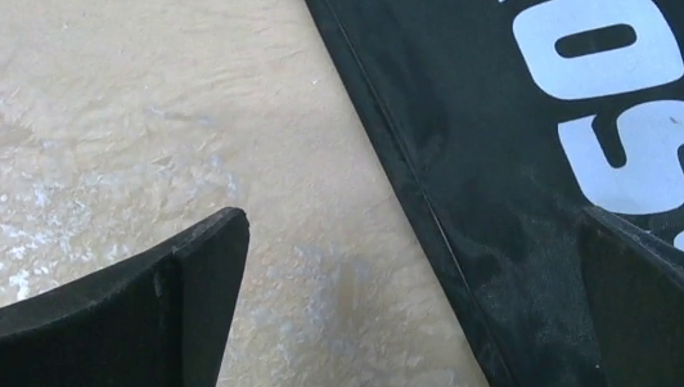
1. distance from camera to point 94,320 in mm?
86 millimetres.
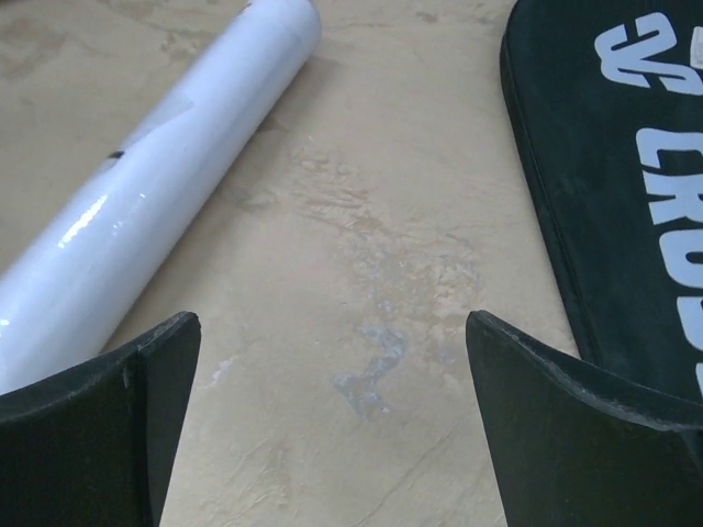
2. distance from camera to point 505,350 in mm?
117 millimetres.
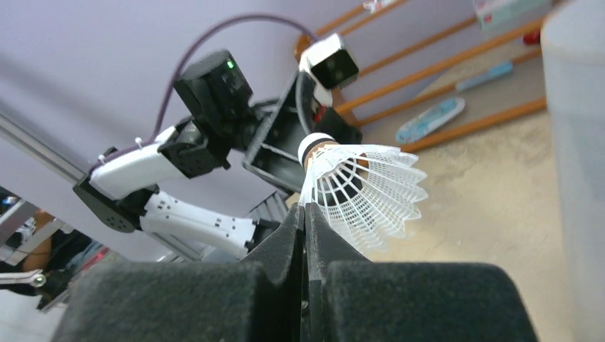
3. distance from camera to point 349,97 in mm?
792 millimetres.
